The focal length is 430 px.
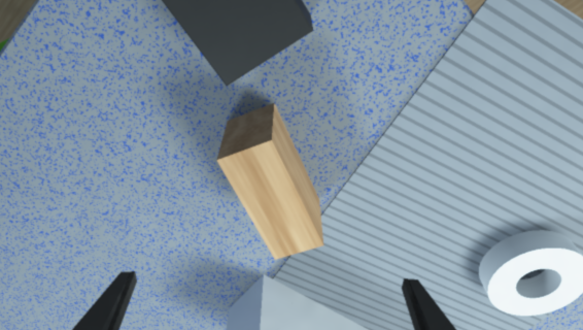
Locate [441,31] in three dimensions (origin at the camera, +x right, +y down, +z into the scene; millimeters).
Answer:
(85, -76, 251)

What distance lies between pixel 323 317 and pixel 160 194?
0.560ft

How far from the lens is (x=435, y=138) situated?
0.942 ft

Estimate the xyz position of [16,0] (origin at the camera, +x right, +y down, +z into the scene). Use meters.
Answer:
(-0.599, -0.358, 0.912)

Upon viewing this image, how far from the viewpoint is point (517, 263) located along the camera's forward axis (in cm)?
32.1

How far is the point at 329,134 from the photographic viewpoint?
287 millimetres

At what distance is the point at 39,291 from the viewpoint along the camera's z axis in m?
0.369

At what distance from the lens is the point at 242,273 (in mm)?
357

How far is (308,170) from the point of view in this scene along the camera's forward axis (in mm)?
302

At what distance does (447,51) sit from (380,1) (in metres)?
0.050

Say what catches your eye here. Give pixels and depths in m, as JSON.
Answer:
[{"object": "block", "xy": [271, 182], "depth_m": 0.248}]

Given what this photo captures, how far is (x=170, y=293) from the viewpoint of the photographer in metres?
0.370

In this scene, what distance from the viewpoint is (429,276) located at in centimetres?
35.6
